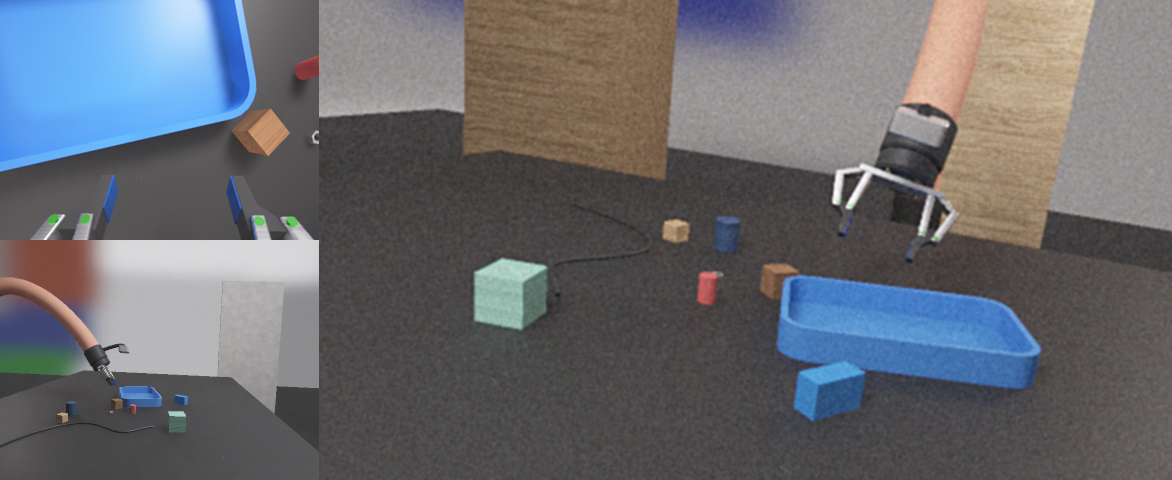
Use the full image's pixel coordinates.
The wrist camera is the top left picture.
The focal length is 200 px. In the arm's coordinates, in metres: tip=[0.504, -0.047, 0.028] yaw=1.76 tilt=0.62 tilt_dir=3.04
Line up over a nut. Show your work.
Nut: pixel (317, 138)
Going straight down, the gripper lands at: (158, 165)
Gap right in the image ≈ 0.168 m
Gap up in the image ≈ 0.024 m
Image right, in the arm's axes = (cos(yaw), sin(yaw)) = (cos(1.76), sin(1.76)) = (-0.188, 0.982)
Image up, in the arm's axes = (-sin(yaw), cos(yaw)) = (-0.982, -0.188)
Move = gap right · image right + gap up · image up = 0.168 · (-0.188, 0.982) + 0.024 · (-0.982, -0.188) = (-0.055, 0.160) m
New position = tip + move = (0.504, -0.047) + (-0.055, 0.160) = (0.449, 0.113) m
Distance to move = √((-0.055)² + 0.160²) = 0.169 m
Lined up already (within 0.02 m)? 0.169 ≥ 0.02, so no
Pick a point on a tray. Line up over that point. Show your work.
Tray: pixel (74, 58)
Going straight down, the gripper lands at: (158, 165)
Gap right in the image ≈ -0.071 m
Gap up in the image ≈ 0.091 m
Image right, in the arm's axes = (cos(yaw), sin(yaw)) = (cos(1.76), sin(1.76)) = (-0.188, 0.982)
Image up, in the arm's axes = (-sin(yaw), cos(yaw)) = (-0.982, -0.188)
Move = gap right · image right + gap up · image up = -0.071 · (-0.188, 0.982) + 0.091 · (-0.982, -0.188) = (-0.076, -0.087) m
New position = tip + move = (0.504, -0.047) + (-0.076, -0.087) = (0.428, -0.134) m
Distance to move = √((-0.076)² + (-0.087)²) = 0.116 m
Lined up already (within 0.02 m)? 0.116 ≥ 0.02, so no
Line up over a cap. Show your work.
Cap: pixel (315, 66)
Going straight down, the gripper lands at: (158, 165)
Gap right in the image ≈ 0.143 m
Gap up in the image ≈ 0.092 m
Image right, in the arm's axes = (cos(yaw), sin(yaw)) = (cos(1.76), sin(1.76)) = (-0.188, 0.982)
Image up, in the arm's axes = (-sin(yaw), cos(yaw)) = (-0.982, -0.188)
Move = gap right · image right + gap up · image up = 0.143 · (-0.188, 0.982) + 0.092 · (-0.982, -0.188) = (-0.117, 0.123) m
New position = tip + move = (0.504, -0.047) + (-0.117, 0.123) = (0.387, 0.076) m
Distance to move = √((-0.117)² + 0.123²) = 0.170 m
Lined up already (within 0.02 m)? 0.170 ≥ 0.02, so no
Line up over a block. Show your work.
Block: pixel (260, 132)
Going straight down, the gripper lands at: (158, 165)
Gap right in the image ≈ 0.083 m
Gap up in the image ≈ 0.031 m
Image right, in the arm's axes = (cos(yaw), sin(yaw)) = (cos(1.76), sin(1.76)) = (-0.188, 0.982)
Image up, in the arm's axes = (-sin(yaw), cos(yaw)) = (-0.982, -0.188)
Move = gap right · image right + gap up · image up = 0.083 · (-0.188, 0.982) + 0.031 · (-0.982, -0.188) = (-0.046, 0.076) m
New position = tip + move = (0.504, -0.047) + (-0.046, 0.076) = (0.458, 0.029) m
Distance to move = √((-0.046)² + 0.076²) = 0.089 m
Lined up already (within 0.02 m)? 0.089 ≥ 0.02, so no
